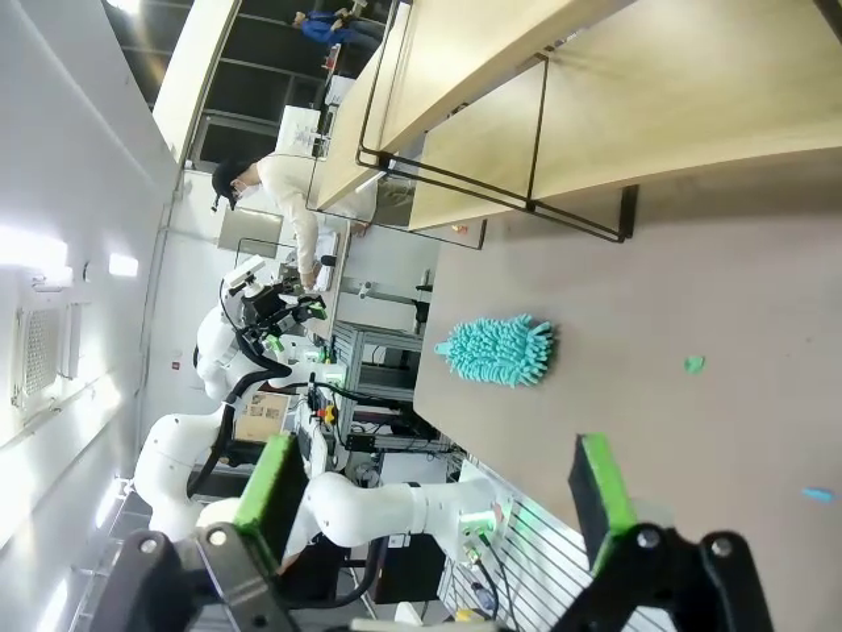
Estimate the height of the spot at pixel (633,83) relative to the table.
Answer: 15.9 cm
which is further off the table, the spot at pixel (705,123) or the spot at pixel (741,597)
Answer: The spot at pixel (741,597)
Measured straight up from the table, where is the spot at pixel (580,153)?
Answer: 15.9 cm
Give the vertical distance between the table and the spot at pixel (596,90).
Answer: 15.9 cm
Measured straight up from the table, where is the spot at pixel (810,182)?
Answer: 0.0 cm
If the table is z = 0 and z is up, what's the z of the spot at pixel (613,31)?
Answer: 15.7 cm
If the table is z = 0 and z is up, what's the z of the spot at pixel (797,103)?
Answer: 16.3 cm
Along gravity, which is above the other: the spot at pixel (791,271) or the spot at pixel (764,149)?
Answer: The spot at pixel (764,149)
